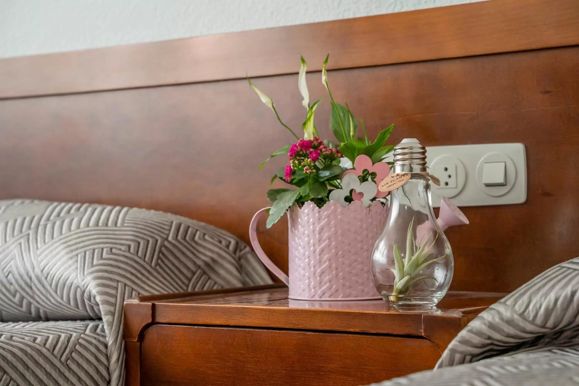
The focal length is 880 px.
The glass light bulb vase and the white wall plate: which one is nearer to the camera? -> The glass light bulb vase.
For this image, determine the depth of the wooden flower decoration pick located at (371,169). Give it in cm. -> 104.8 cm.
Give the depth of the pink watering can planter located at (336,247) relative to the camera. Give it in cm. -> 104.2 cm.
Which is closer to the camera if you compare pixel (465,118) and pixel (47,25)? -> Pixel (465,118).
